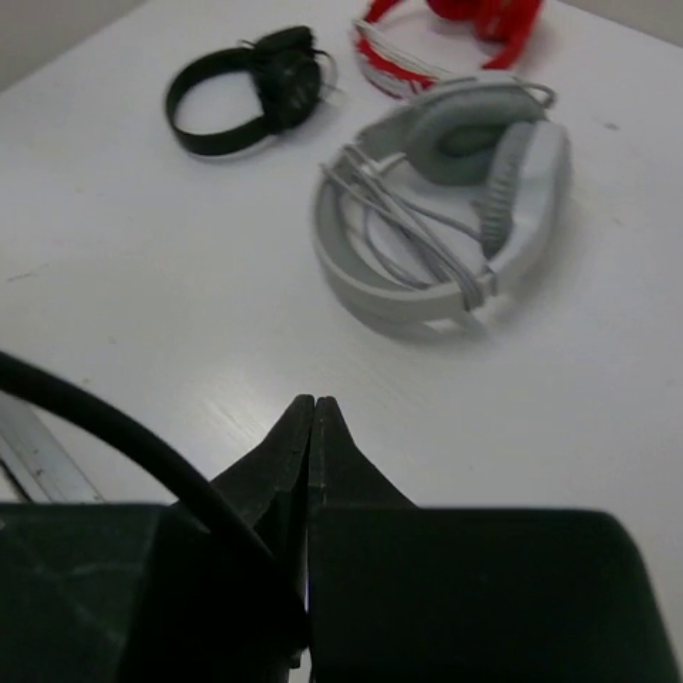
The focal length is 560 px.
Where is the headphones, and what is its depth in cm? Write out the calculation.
Position in the image: (474, 131)
Edge pixels: (326, 277), (564, 129)
Apparent size = √((564 - 326)² + (277 - 129)²) = 280 px
True size ≈ 20.8 cm
Distance from the camera = focal length · true size / apparent size = 560 · 20.8 / 280 = 41.6 cm
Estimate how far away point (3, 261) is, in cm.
52.4
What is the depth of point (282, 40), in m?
0.554
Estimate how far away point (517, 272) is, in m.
0.402
